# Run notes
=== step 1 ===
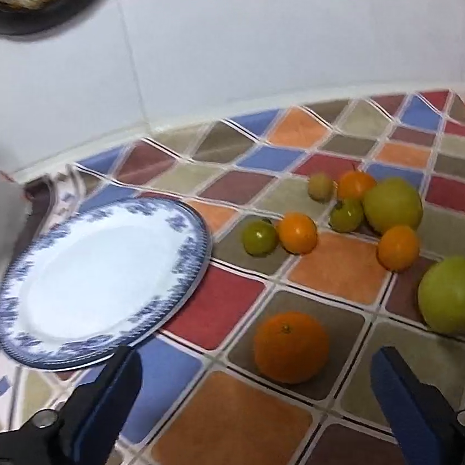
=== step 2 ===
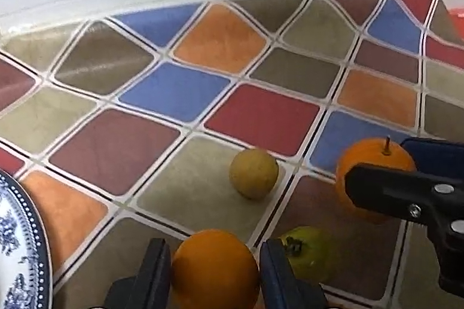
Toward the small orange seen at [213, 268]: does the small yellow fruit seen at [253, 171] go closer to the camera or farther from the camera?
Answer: Closer
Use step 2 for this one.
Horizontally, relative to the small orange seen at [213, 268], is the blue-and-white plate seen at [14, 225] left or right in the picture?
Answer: Left
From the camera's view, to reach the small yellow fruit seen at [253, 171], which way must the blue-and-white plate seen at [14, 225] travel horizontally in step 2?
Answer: Right
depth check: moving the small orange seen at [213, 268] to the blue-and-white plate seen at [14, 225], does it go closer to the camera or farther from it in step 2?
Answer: Farther
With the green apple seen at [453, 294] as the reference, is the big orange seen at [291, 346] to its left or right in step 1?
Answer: Left
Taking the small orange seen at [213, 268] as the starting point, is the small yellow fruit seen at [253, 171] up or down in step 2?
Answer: Up
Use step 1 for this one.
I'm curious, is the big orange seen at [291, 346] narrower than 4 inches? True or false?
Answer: True
